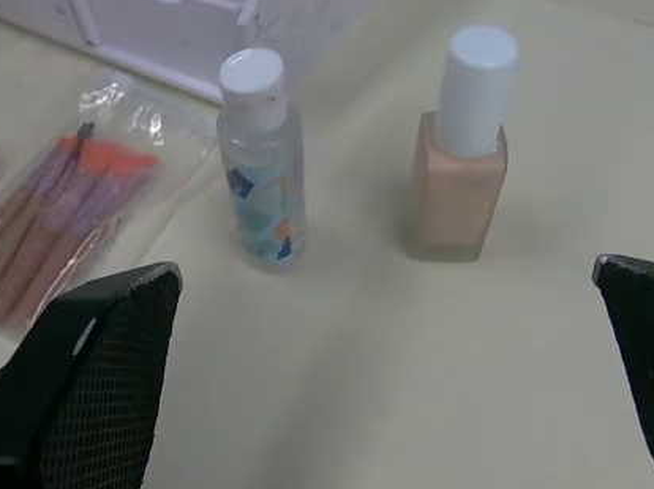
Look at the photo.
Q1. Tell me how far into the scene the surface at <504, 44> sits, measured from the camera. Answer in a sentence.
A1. From the lens, the surface at <504, 44> is about 20.9 cm away.

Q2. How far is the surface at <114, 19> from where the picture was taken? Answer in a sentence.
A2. Measured from the camera, the surface at <114, 19> is 33.4 cm away.

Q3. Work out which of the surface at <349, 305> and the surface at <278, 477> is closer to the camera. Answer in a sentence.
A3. Looking at the surface at <349, 305> and the surface at <278, 477>, what sits nearer the lens is the surface at <278, 477>.

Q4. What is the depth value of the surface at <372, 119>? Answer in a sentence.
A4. The range from the camera to the surface at <372, 119> is 33.8 cm.

